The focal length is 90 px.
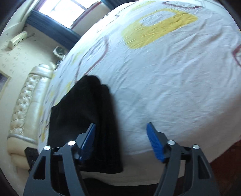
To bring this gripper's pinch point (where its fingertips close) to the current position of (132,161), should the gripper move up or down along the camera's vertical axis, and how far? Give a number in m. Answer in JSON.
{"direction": "down", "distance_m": 0.053}

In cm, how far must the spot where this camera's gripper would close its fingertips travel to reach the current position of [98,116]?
4.6

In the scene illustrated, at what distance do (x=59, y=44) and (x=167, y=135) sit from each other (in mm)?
3408

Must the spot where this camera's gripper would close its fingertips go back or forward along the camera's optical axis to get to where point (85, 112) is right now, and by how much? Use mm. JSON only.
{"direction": "forward", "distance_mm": 32}

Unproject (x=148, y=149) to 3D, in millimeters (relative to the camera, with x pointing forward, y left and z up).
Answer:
(108, -36, -65)

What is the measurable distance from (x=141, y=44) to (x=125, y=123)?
183mm

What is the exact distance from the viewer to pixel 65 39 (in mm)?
2005

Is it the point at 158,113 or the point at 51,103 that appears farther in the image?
the point at 51,103

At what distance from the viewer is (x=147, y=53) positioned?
0.17 m

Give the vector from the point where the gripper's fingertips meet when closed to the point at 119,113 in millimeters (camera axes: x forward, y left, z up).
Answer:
(27, 6, 14)

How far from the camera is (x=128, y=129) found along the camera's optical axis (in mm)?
135

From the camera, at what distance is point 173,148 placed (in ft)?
0.21

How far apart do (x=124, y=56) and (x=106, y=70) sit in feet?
0.20

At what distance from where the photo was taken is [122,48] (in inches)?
9.08

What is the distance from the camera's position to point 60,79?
0.66 metres

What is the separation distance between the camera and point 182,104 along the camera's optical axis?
0.10 meters

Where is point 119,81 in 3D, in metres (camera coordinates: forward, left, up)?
(0.185, 0.005, 0.038)

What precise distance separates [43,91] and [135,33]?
1.70 metres

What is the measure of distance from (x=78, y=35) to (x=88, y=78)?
10.123 feet

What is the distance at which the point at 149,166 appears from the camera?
97mm

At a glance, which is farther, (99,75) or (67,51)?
(67,51)

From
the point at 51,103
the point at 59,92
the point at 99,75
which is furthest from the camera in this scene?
the point at 51,103

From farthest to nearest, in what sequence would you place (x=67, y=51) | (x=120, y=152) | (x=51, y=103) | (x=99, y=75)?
(x=67, y=51) → (x=51, y=103) → (x=99, y=75) → (x=120, y=152)

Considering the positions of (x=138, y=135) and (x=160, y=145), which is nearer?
(x=160, y=145)

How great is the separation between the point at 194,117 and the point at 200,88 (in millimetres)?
40

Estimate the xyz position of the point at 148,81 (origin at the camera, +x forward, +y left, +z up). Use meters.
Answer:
(0.143, -0.043, 0.031)

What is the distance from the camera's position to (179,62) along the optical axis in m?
0.12
